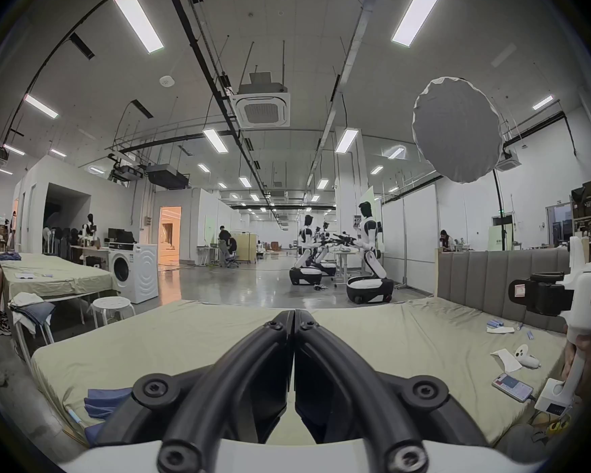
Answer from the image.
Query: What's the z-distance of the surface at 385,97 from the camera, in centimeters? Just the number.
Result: 442.2
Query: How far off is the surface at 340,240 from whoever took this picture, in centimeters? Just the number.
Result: 299.7
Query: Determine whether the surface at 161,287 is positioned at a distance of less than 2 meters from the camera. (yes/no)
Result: No
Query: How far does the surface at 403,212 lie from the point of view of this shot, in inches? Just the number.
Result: 136.1
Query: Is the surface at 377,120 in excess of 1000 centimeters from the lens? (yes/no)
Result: No
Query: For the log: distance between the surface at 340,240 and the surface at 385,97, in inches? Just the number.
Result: 195.7
